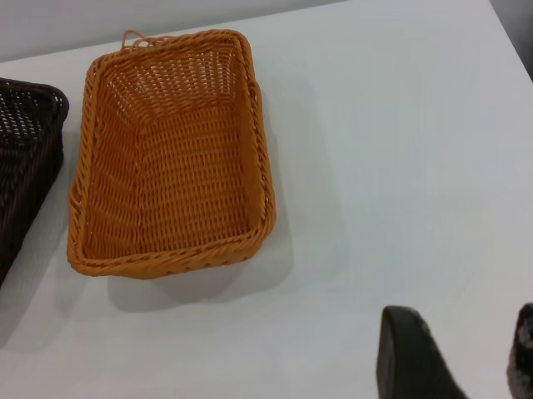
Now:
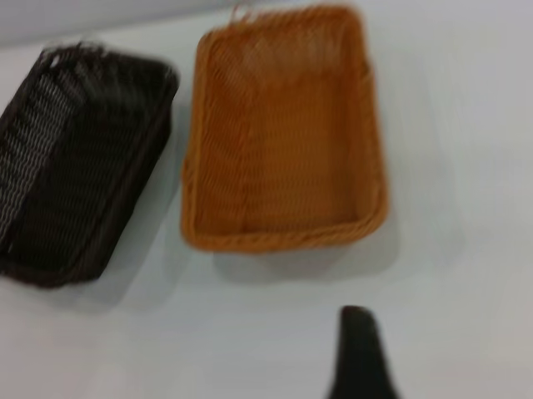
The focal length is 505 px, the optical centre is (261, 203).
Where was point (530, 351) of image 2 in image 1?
hidden
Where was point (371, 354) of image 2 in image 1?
on the gripper
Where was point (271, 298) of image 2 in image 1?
[169, 321]
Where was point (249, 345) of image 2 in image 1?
[147, 373]
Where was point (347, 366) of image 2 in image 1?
on the gripper
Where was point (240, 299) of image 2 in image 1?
[137, 326]
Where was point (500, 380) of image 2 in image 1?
hidden
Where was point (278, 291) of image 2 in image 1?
[177, 314]
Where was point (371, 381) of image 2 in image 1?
on the gripper
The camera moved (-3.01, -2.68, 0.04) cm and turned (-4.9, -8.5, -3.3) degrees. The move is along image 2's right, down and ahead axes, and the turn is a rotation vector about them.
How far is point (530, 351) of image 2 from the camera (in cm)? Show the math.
Match in image 1: hidden, so can't triangulate
Depth ≈ 43.9 cm
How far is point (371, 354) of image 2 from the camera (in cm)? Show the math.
Match in image 1: it moves with the camera, so can't triangulate
Depth ≈ 10.0 cm
